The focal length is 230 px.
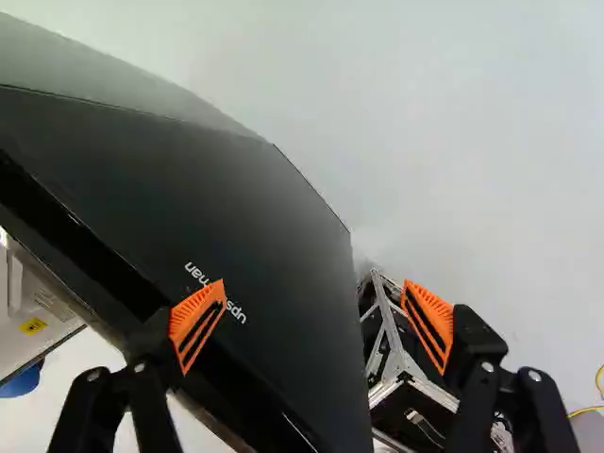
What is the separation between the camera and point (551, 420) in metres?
0.081

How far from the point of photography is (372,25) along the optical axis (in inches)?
27.85

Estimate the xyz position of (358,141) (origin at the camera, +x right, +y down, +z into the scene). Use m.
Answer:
(0.169, -0.346, 0.819)

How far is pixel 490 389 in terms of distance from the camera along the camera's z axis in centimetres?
9.5

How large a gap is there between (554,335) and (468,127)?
95.7cm

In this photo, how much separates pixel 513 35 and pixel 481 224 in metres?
0.606

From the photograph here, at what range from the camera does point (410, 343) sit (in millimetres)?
646

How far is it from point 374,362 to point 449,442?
51.7cm

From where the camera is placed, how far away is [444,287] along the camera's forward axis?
0.939 metres

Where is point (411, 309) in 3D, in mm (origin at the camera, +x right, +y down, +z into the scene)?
(72, 52, 162)

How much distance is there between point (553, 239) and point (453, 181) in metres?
0.447

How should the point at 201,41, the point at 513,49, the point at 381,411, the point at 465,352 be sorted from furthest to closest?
the point at 201,41 → the point at 513,49 → the point at 381,411 → the point at 465,352

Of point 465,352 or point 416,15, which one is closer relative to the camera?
point 465,352

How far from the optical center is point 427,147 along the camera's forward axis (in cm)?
79.8

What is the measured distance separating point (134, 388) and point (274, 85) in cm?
92.5

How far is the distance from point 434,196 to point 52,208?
0.950m

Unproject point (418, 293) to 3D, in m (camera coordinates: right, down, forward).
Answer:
(0.073, 0.039, 0.154)

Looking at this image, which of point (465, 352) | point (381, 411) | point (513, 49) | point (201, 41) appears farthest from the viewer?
point (201, 41)

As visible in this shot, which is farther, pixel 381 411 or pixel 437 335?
pixel 381 411

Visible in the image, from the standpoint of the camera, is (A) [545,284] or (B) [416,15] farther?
(A) [545,284]

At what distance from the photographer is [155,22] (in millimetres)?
778

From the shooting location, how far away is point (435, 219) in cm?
86.5

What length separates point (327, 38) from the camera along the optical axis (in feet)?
2.400
